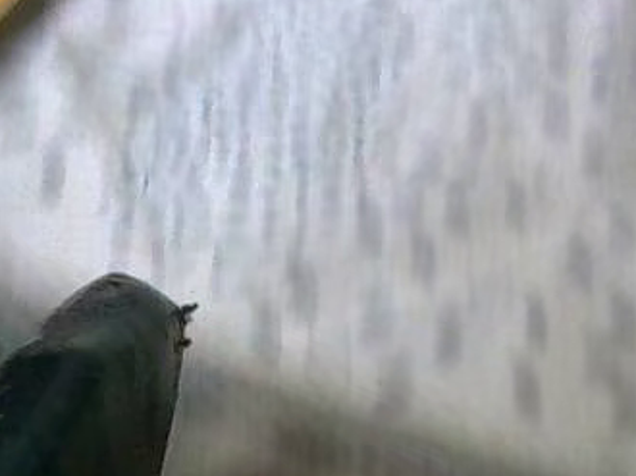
Which sits closer to the camera, pixel column 274, row 320 or pixel column 18, row 432, in this frame? Pixel column 18, row 432
Say whether pixel column 76, row 394 sits closer to the lens than pixel column 430, row 99 does. Yes or no? Yes
Is pixel column 18, row 2 in excess of 11 cm from the lens? Yes or no? Yes
What depth does the camera see pixel column 556, row 205 at? About 17.4 cm
Give the depth of pixel column 448, row 199 relative to the camera. About 17.0 cm
